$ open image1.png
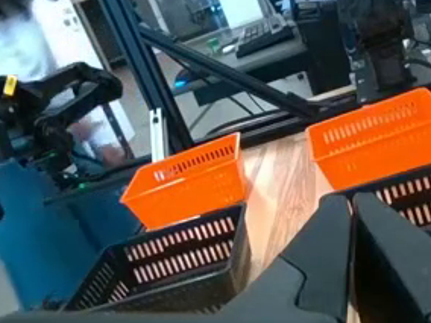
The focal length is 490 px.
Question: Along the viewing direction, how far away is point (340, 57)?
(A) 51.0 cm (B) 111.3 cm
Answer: B

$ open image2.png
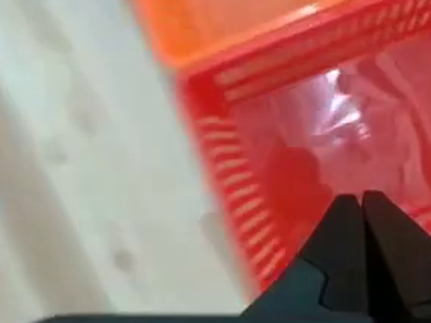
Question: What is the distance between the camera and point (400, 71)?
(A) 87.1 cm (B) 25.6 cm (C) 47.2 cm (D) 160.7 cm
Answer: B

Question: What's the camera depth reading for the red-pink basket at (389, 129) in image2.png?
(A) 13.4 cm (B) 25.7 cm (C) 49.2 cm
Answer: B

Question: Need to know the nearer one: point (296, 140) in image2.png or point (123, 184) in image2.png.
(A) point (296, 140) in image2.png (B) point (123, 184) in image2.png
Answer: A

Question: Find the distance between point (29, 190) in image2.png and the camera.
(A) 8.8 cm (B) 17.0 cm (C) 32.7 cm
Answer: C

